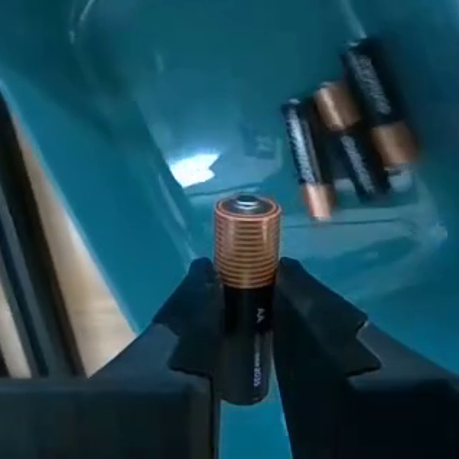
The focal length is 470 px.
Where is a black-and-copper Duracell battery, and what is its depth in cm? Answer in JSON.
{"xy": [248, 214], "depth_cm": 9.6}
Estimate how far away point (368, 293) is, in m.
0.206
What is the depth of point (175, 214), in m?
0.224
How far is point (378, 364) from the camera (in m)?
0.061
